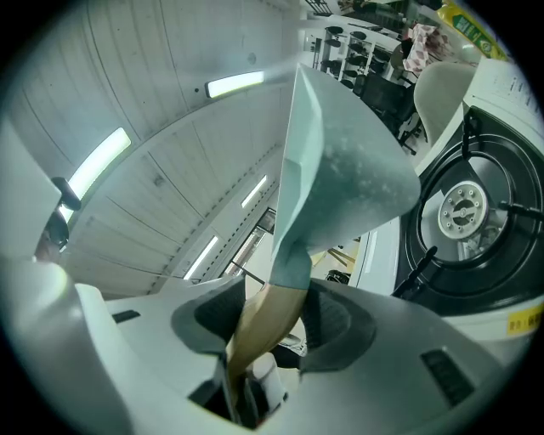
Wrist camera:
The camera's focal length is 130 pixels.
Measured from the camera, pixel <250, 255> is 4199 mm away.
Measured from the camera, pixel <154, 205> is 1429 mm away.
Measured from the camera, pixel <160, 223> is 1634 mm away.
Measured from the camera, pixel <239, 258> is 4131 mm away.
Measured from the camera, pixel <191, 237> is 2369 mm away.
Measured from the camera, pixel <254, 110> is 2168 mm away.
